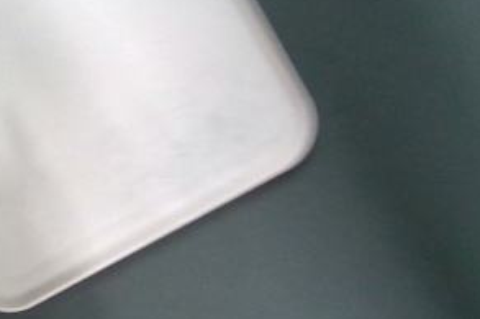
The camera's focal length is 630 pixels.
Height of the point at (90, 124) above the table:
0 millimeters
